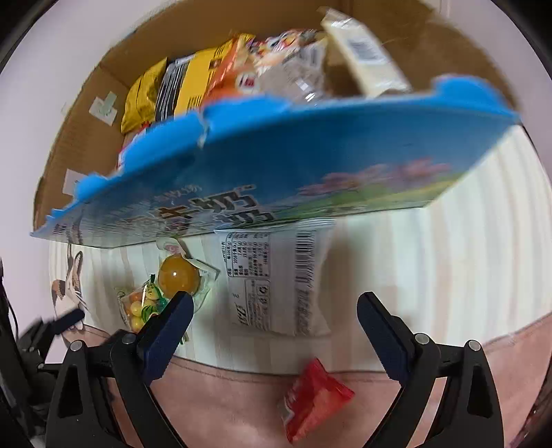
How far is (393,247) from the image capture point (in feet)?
0.426

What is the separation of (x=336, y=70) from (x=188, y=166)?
0.119m

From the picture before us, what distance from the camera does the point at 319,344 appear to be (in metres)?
0.138

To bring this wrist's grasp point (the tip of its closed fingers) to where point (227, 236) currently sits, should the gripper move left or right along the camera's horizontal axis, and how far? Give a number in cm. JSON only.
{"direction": "left", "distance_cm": 3.5}

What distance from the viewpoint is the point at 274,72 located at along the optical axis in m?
0.104

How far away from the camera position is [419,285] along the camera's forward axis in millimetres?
121

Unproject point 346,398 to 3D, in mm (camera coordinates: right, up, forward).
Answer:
(59, -136, 127)

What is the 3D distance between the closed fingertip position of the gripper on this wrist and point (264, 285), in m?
0.013

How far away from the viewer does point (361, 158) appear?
0.197 ft

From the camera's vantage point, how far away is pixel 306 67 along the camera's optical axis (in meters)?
0.105

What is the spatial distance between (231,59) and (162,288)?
0.610ft

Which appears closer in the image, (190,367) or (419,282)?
(419,282)

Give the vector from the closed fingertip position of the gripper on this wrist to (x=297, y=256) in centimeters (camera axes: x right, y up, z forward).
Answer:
(1.3, 2.2, 0.2)

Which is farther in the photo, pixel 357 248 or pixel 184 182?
pixel 357 248

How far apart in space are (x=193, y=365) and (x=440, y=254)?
23.5 centimetres

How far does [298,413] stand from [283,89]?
0.219 m

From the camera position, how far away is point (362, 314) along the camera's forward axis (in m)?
0.103

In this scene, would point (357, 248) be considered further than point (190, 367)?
No

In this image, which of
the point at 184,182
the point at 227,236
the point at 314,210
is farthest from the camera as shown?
the point at 227,236

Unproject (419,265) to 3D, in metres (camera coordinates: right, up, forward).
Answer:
(0.102, -0.022, 0.122)

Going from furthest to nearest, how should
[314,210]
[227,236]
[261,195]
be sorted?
[227,236] → [314,210] → [261,195]

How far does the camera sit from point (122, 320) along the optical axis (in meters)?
0.197

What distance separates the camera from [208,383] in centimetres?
16.3

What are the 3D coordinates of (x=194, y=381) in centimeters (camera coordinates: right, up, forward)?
(-8.4, -15.4, 16.9)

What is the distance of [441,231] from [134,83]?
40.6 cm

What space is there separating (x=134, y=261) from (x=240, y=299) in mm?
140

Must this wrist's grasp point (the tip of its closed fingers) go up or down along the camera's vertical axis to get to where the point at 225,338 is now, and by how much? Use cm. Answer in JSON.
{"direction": "down", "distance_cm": 5.2}
